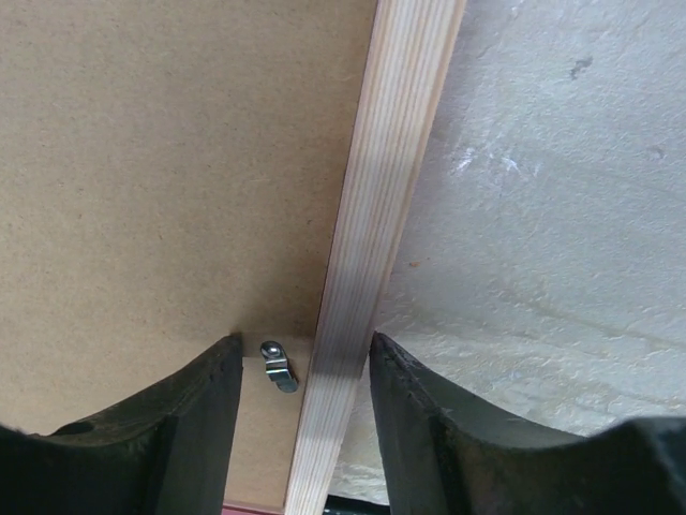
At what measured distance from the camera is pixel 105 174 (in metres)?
0.123

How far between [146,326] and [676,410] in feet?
0.616

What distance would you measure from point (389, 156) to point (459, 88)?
0.076ft

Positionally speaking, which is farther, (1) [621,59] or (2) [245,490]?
(2) [245,490]

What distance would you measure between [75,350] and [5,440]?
0.472 feet

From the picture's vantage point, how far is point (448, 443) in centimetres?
6.6

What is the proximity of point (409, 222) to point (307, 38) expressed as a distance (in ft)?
0.182

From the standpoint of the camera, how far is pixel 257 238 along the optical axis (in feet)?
0.433

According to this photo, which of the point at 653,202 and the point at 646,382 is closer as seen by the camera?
the point at 653,202

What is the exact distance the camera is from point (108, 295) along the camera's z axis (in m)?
0.147

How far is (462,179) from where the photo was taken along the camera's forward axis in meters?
0.125

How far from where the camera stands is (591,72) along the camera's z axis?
110 mm

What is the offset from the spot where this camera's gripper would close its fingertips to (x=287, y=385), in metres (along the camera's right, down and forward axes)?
(-0.006, 0.016, 0.013)

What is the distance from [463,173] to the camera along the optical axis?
124 mm

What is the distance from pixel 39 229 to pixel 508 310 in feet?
0.481

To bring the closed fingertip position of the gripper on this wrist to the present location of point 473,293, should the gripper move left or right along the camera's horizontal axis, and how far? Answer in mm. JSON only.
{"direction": "right", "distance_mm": 53}

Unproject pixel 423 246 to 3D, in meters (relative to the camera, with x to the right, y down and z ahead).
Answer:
(0.023, -0.003, 0.137)

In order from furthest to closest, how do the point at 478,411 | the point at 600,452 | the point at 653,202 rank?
the point at 653,202
the point at 478,411
the point at 600,452

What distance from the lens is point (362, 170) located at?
0.113 metres

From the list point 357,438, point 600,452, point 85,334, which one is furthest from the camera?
point 357,438

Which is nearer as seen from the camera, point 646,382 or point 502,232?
point 502,232

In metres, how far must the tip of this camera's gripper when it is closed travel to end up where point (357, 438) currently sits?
0.063

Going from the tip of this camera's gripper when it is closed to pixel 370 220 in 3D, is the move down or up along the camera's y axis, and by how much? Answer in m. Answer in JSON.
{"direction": "up", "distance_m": 0.038}

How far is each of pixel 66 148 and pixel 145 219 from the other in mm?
27

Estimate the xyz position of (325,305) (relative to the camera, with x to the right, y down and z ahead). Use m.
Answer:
(-0.005, 0.014, 0.136)

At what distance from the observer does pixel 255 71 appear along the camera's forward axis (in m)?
0.108

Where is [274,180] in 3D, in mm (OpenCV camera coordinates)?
(-18, -20, 123)
